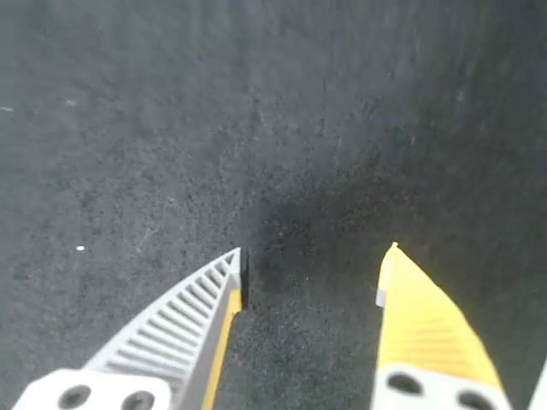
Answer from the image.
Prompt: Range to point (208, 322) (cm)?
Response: 9.1 centimetres.

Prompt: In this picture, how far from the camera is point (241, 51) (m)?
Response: 0.115 metres.

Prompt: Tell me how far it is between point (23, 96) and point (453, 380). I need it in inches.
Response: 5.4 inches.

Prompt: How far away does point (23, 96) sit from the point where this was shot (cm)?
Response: 12.0 centimetres.

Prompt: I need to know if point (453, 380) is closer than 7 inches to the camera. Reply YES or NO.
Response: YES.

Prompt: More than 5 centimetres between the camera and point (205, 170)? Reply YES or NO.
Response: YES.

